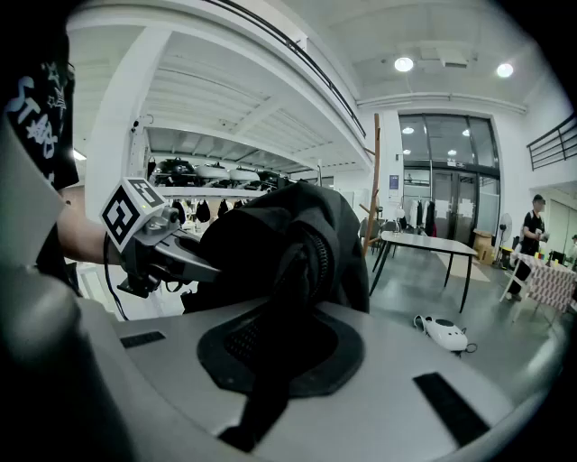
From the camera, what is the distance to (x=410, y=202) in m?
3.470

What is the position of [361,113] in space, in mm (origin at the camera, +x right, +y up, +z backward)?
(2710, 4297, -3775)

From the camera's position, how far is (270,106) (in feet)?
5.163

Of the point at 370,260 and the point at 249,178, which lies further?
the point at 370,260

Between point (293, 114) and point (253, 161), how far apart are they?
1338 millimetres

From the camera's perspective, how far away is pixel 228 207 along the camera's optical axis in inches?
62.12

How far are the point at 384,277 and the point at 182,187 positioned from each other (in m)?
2.816

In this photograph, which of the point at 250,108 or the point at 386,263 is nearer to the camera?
the point at 250,108

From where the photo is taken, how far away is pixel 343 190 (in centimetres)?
463.7

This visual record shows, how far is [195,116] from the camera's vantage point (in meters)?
1.671

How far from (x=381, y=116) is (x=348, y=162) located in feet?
7.059

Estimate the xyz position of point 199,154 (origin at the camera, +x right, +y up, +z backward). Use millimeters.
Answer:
(-961, 799, -1204)

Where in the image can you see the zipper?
[317, 242]

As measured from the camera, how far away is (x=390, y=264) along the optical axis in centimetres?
235.7

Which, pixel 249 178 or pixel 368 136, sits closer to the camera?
pixel 249 178

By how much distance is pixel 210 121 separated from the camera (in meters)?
1.911

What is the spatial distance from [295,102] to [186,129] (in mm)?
1689

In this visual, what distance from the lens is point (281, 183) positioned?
4.386ft
